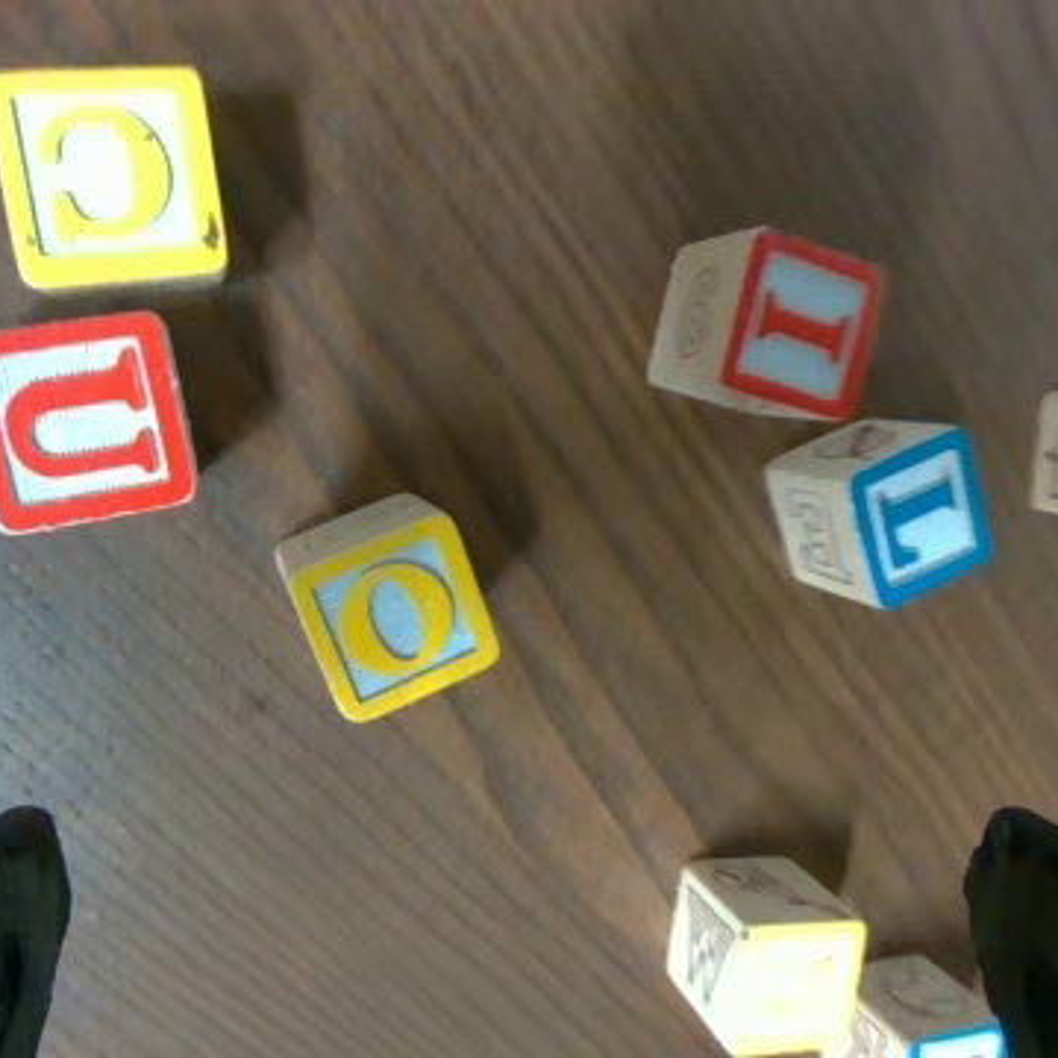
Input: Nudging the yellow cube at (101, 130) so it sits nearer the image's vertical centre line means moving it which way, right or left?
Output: right
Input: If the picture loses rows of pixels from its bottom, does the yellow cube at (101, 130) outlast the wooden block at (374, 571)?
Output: yes
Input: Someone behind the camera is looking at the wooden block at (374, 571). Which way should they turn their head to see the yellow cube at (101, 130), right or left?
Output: left
